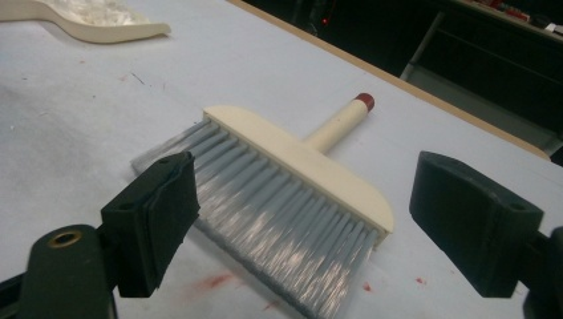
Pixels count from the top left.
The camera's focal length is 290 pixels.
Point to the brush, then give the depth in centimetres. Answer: (292,149), 21cm
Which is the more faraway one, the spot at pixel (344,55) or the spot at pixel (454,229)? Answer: the spot at pixel (344,55)
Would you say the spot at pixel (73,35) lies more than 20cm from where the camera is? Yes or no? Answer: yes
